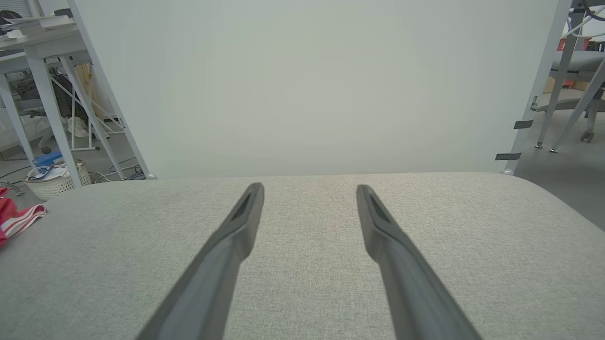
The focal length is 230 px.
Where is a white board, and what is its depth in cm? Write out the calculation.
Position in the image: (267, 88)
Edge pixels: (111, 89), (531, 89)
Size in the image = 531 − 111 = 420 px
Actual size ≈ 116.9 cm
Distance from the camera = focal length × actual size ÷ size in the image = 230 × 116.9 ÷ 420 = 64.0 cm
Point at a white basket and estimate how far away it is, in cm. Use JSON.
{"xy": [47, 188], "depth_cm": 123.0}
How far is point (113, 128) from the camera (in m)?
2.47
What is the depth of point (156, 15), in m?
0.58
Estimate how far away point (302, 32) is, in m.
0.55
